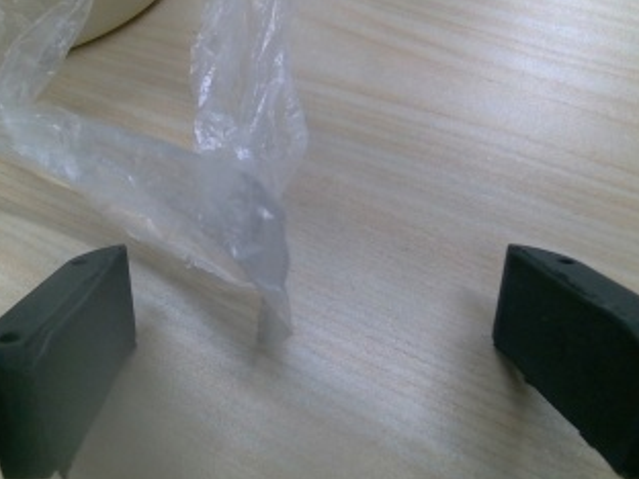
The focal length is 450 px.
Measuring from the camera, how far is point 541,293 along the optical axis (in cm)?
8.8

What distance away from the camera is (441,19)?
0.187 meters

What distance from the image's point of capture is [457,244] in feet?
0.458

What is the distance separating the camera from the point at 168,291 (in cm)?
12.7

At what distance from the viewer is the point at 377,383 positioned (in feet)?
0.396

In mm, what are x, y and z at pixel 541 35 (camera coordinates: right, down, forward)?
(87, -80, 184)

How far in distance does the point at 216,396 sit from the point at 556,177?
126 mm

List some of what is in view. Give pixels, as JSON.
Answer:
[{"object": "bag", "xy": [238, 201]}]

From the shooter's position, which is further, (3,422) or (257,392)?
(257,392)

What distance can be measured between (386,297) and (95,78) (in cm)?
14.4

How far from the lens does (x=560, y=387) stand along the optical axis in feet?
0.278

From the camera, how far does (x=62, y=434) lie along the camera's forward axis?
6.3 centimetres

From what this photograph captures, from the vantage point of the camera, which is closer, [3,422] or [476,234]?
[3,422]

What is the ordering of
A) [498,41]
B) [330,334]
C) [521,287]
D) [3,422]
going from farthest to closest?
[498,41] > [330,334] > [521,287] > [3,422]

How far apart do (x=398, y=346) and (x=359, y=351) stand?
0.011 metres

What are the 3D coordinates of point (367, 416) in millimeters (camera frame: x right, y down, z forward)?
(12, 46, 117)

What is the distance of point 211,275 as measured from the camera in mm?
129

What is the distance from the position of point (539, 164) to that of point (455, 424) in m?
0.089
